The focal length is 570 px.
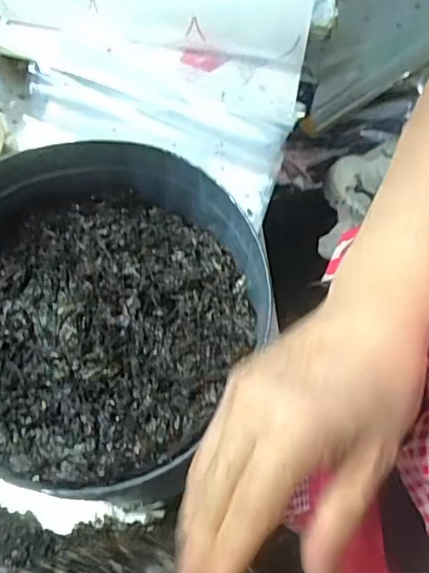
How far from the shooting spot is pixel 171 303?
39.6 cm

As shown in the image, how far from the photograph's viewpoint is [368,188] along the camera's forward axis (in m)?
1.054

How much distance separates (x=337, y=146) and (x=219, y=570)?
1.148 meters

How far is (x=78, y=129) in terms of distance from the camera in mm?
918

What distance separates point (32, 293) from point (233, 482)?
223 millimetres

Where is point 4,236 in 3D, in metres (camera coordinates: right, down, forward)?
(-0.144, -0.030, 0.402)

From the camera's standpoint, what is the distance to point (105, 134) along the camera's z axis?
2.992 ft

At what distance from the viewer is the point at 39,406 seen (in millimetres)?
346

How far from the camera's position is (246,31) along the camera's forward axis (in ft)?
3.178

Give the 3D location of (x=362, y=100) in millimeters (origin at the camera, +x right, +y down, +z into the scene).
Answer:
(287, -344, 1175)

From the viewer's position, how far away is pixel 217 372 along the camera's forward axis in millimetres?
374

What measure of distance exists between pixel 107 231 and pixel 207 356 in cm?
11.8

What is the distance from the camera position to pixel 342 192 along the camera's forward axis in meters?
1.058

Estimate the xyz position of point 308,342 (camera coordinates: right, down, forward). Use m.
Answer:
(0.041, 0.027, 0.248)

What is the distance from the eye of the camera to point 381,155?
1081 mm

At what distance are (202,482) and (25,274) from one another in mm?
218
